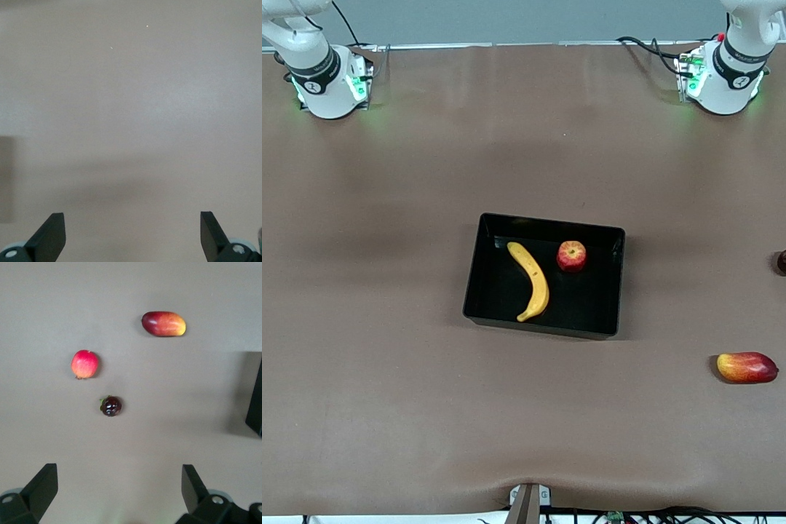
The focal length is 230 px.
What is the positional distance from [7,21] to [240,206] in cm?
84.1

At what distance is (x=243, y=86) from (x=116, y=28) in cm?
38.6

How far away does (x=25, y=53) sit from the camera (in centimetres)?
67.5

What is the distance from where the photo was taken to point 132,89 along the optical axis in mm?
644

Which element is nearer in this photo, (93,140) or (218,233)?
(218,233)

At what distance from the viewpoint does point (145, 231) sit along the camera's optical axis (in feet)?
2.13

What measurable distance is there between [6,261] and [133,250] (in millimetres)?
626

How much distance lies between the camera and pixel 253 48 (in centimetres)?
60.3

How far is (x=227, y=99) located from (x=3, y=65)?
64.2cm

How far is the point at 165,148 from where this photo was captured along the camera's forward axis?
0.64 metres

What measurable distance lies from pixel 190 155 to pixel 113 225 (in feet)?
0.96

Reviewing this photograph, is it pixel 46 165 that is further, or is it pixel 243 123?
pixel 46 165

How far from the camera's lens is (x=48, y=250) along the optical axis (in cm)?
12.7

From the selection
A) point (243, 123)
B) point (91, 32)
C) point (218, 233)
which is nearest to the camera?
point (218, 233)

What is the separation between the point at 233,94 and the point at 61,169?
0.53 m

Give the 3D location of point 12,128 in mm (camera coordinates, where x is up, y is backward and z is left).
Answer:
(8, -685, 340)

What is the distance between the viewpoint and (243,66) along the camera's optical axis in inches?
23.92

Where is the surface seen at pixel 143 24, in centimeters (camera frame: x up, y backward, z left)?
(29.4, -63.5, -3.4)

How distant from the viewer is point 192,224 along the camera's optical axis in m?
0.64

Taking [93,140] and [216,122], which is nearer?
[216,122]

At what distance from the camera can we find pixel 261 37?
23.62 inches

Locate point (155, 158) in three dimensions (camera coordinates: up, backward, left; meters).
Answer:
(-0.077, -0.642, -0.070)

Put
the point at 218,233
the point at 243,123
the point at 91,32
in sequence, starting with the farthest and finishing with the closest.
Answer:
the point at 91,32, the point at 243,123, the point at 218,233
